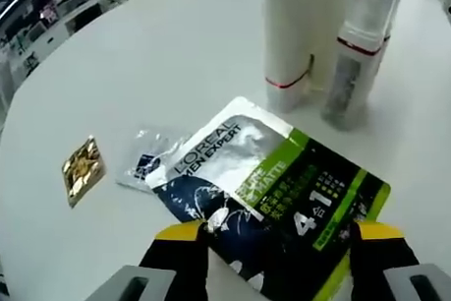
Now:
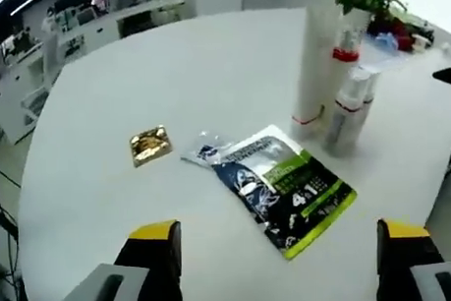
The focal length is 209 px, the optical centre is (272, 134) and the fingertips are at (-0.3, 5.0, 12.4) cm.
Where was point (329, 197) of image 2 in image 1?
[352, 204]
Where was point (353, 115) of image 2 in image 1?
[371, 60]
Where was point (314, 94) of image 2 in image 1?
[300, 36]
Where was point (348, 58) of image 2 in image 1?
out of view
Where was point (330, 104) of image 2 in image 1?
[327, 49]
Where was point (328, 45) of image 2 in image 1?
out of view
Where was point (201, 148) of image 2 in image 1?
[138, 162]
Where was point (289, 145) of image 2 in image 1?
[270, 124]
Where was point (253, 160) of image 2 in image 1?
[215, 166]
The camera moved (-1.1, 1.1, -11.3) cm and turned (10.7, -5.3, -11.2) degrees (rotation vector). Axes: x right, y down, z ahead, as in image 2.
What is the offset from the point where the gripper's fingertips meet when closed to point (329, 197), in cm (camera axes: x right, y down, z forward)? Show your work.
In image 1: (352, 204)
Lens distortion: significant, but it mostly cancels in the depth
Corrected for the turn = (352, 204) rotated by (-10.7, 5.3, 11.2) degrees = (362, 274)
Shift in y = 274 - 197 = 77 px
Pixels from centre = 274 - 134 = 140 px
Depth = (focal length × move down - pixels from centre × move ahead) / shift = (209 × 1.1 - 140 × (-11.3)) / 77 = (229.9 - (-1582)) / 77 = 1811.9 / 77 = 23.5 cm
Right of the camera ≈ 6.8 cm
Down from the camera ≈ 7.5 cm
From the fingertips = (right, down, depth) - fingertips = (6.8, 7.5, 23.5) - (-0.3, 5.0, 12.4) = (7.1, 2.5, 11.1) cm
Between the fingers? no
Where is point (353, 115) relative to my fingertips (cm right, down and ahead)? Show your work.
In image 1: (371, 60)
Lens distortion: too large to triangulate
Estimated depth ≈ 23.3 cm
Right of the camera ≈ 9.5 cm
Down from the camera ≈ -2.2 cm
From the fingertips = (right, down, depth) - fingertips = (9.5, -2.2, 23.3) - (-0.3, 5.0, 12.4) = (9.8, -7.2, 10.9) cm
Between the fingers? no
